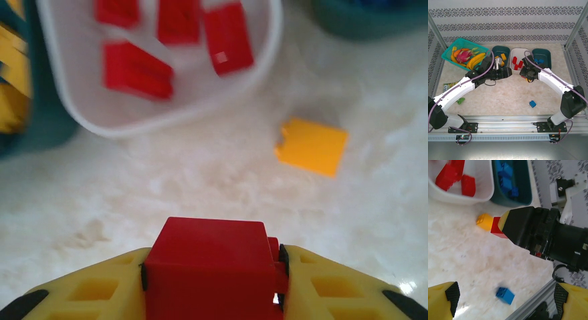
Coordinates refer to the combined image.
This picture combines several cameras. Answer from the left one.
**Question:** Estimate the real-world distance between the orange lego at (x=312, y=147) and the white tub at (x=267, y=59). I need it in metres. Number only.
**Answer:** 0.065

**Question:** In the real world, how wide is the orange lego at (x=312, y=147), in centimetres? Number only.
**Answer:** 4.2

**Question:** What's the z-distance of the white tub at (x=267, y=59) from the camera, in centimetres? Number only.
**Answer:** 14.7

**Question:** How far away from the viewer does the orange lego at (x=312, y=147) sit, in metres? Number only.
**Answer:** 0.174

